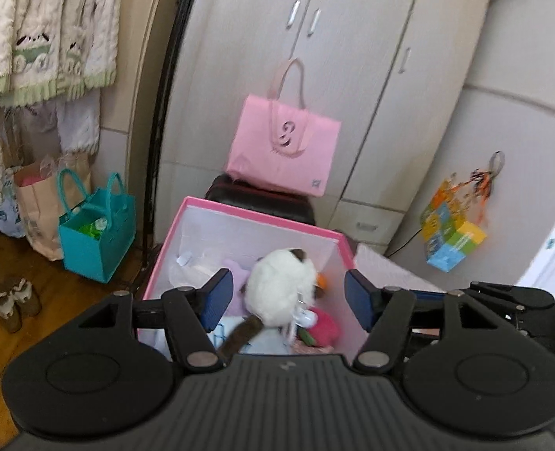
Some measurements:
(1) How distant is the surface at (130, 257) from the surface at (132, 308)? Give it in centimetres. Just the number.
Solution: 123.4
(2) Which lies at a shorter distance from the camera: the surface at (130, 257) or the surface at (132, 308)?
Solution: surface at (132, 308)
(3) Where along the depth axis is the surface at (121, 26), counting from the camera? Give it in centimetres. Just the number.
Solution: 75.3
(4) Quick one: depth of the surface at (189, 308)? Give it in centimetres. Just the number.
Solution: 9.1
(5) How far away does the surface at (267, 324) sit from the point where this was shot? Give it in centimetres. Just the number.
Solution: 28.1
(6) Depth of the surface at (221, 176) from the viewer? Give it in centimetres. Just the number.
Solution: 97.4
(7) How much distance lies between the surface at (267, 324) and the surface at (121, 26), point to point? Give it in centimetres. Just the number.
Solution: 108.4
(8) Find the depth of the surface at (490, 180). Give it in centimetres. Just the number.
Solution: 76.3
